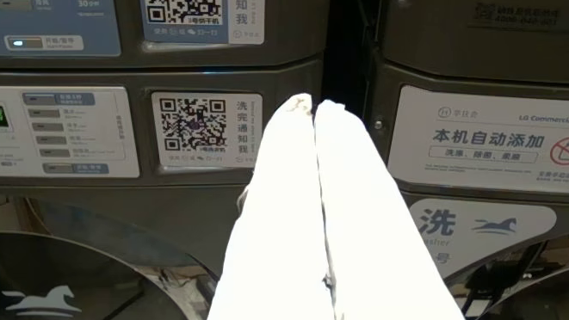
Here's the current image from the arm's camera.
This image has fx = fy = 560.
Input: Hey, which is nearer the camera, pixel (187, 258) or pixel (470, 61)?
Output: Pixel (470, 61) is in front.
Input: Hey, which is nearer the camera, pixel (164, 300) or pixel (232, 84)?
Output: Pixel (232, 84) is in front.
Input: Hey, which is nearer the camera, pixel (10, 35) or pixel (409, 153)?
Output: Pixel (10, 35) is in front.
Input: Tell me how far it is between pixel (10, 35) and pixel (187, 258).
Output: Looks like 30.7 cm.
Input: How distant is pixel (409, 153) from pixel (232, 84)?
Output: About 17.9 cm.
